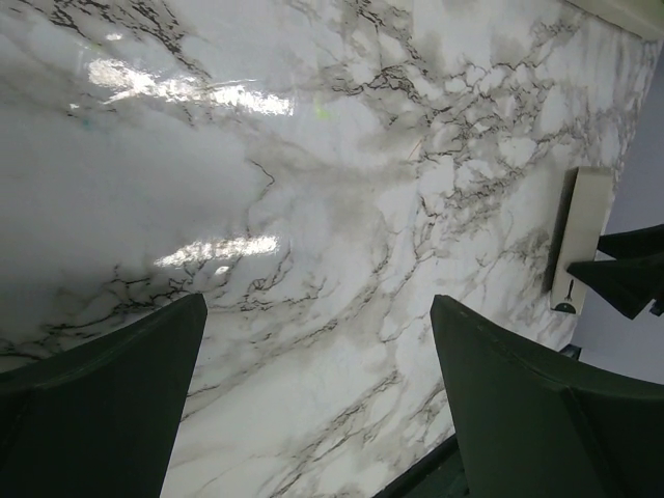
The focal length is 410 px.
distance from camera to the surface at column 324, row 278	8.5 inches
real distance the surface at column 270, row 188 to the surface at column 530, row 212	12.7 inches
measured depth of the surface at column 8, row 337	4.8 inches
